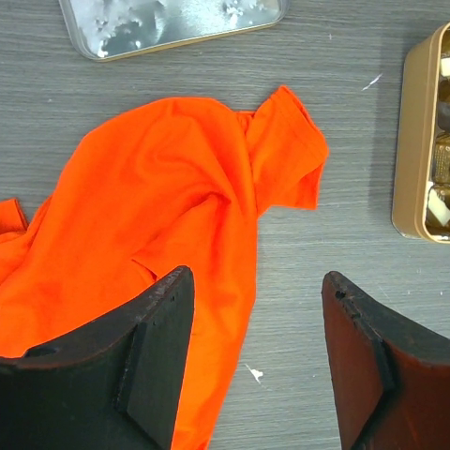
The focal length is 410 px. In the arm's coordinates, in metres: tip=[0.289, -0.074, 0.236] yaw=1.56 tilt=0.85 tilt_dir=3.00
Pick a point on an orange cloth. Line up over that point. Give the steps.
Orange cloth: pixel (176, 173)
Spot straight below the gripper: (228, 242)
Gap right in the image ~ -0.042 m
Gap up in the image ~ 0.056 m
Image right, in the arm's axes = (cos(yaw), sin(yaw)) = (cos(1.56), sin(1.56)) = (0.011, 1.000)
Image up, in the arm's axes = (-sin(yaw), cos(yaw)) = (-1.000, 0.011)
Move = gap right * image right + gap up * image up = -0.042 * (0.011, 1.000) + 0.056 * (-1.000, 0.011) = (-0.056, -0.041) m
Target = tip + move = (0.289, -0.074) + (-0.056, -0.041) = (0.233, -0.115) m
Distance to move = sqrt((-0.056)**2 + (-0.041)**2) = 0.069 m
Lined up to begin with (within 0.02 m)? 0.069 >= 0.02, so no
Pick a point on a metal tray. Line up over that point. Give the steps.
Metal tray: pixel (118, 28)
Spot straight below the gripper: (228, 242)
Gap right in the image ~ -0.090 m
Gap up in the image ~ 0.179 m
Image right, in the arm's axes = (cos(yaw), sin(yaw)) = (cos(1.56), sin(1.56)) = (0.011, 1.000)
Image up, in the arm's axes = (-sin(yaw), cos(yaw)) = (-1.000, 0.011)
Move = gap right * image right + gap up * image up = -0.090 * (0.011, 1.000) + 0.179 * (-1.000, 0.011) = (-0.180, -0.088) m
Target = tip + move = (0.289, -0.074) + (-0.180, -0.088) = (0.109, -0.162) m
Distance to move = sqrt((-0.180)**2 + (-0.088)**2) = 0.200 m
Lined up to begin with (within 0.02 m)? 0.200 >= 0.02, so no
